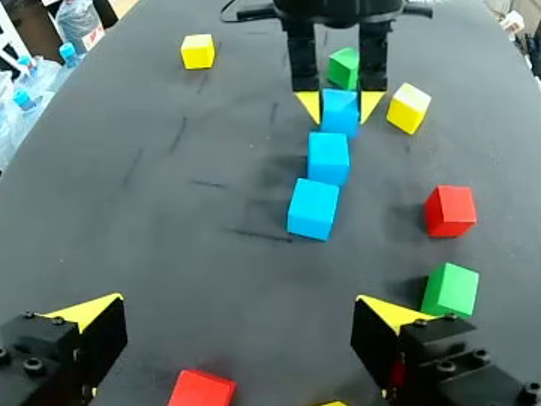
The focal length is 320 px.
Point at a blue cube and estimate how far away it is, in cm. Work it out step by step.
Position in the image: (310, 214)
Edge pixels: (306, 235), (319, 183)
Apparent size = √((319 − 306)² + (235 − 183)²) = 54 px
Real size ≈ 3.7 cm
Distance from the camera = focal length × real size ÷ apparent size = 320 × 3.7 ÷ 54 = 21.9 cm
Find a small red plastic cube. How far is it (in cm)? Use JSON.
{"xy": [201, 396], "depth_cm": 14.8}
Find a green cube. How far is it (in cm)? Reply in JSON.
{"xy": [451, 286], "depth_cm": 16.0}
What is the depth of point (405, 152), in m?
0.254
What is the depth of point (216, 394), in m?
0.147
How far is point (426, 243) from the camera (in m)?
0.207
